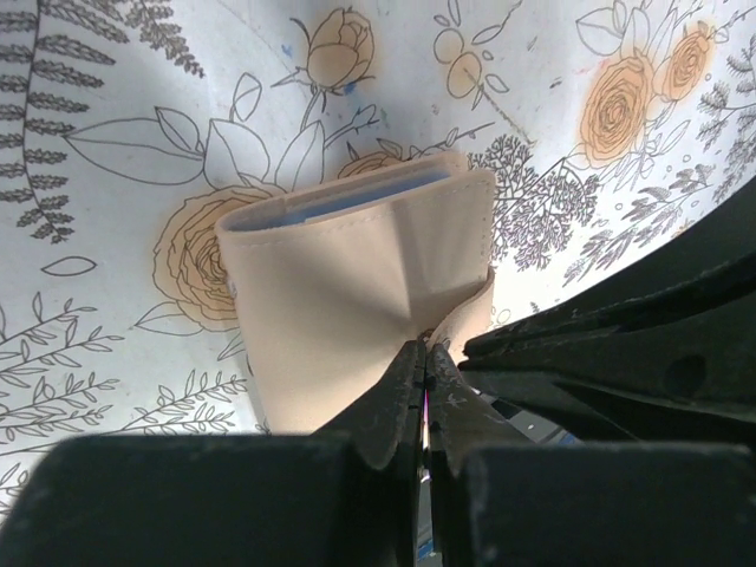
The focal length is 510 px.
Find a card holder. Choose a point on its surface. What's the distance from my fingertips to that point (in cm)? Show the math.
Where the fingertips would meet: pixel (423, 353), depth ≈ 14.9 cm
Card holder: pixel (357, 254), depth ≈ 12.4 cm
Forward = object depth − fingertip depth = 12.4 − 14.9 = -2.5 cm
Right of the fingertips ≈ -1.6 cm
Down from the fingertips ≈ -2.7 cm
Distance = √(forward² + right² + down²) = √((-2.5)² + (-1.6)² + (-2.7)²) = 4.0 cm
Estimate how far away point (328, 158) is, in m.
0.132
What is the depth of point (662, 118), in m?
0.211
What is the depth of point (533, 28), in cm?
15.0
